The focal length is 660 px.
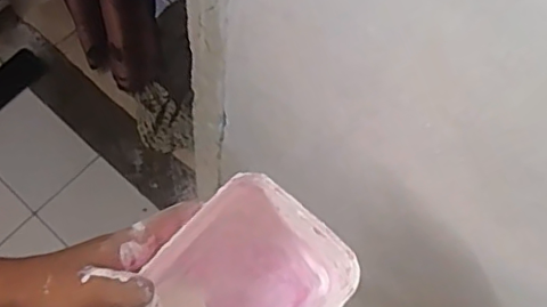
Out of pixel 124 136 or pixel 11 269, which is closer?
pixel 11 269

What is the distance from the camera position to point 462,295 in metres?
0.610

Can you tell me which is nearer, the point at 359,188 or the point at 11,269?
the point at 11,269

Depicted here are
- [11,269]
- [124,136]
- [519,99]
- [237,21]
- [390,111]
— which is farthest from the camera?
[124,136]

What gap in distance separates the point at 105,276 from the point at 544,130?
0.871 ft

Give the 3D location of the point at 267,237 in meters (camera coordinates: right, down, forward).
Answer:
(-0.005, 0.063, 0.497)

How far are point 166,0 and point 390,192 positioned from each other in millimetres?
1182

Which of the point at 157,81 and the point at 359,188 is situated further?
the point at 157,81

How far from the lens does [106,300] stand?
0.383m

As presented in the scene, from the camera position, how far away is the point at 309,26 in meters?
0.462

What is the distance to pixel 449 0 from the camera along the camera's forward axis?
349 mm

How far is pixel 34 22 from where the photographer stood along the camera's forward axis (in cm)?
161.6

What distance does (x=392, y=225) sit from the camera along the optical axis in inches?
24.41

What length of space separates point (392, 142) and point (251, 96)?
17.7 centimetres

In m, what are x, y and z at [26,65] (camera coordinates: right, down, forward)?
(-0.571, -0.203, 1.493)

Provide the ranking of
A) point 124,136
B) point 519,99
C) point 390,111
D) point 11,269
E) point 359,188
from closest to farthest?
point 519,99 → point 11,269 → point 390,111 → point 359,188 → point 124,136

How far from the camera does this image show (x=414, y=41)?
39.3 centimetres

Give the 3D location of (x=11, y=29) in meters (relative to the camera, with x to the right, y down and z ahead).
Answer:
(-0.620, -0.294, 1.527)

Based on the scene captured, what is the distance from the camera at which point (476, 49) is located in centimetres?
36.1

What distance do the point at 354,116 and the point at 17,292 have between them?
278 mm

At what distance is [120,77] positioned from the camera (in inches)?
57.25

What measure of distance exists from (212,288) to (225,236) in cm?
3.8

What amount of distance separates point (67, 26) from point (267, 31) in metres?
1.248
